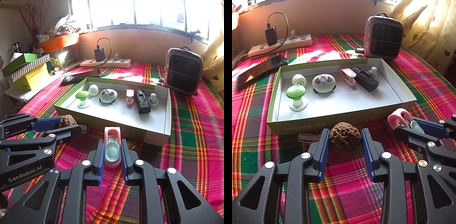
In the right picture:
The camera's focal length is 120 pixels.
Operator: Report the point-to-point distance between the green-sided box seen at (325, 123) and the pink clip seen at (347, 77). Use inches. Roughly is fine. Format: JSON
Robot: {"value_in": 5}
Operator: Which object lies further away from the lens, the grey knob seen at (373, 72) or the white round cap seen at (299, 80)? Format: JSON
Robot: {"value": "grey knob"}
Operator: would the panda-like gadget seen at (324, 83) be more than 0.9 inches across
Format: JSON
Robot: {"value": true}
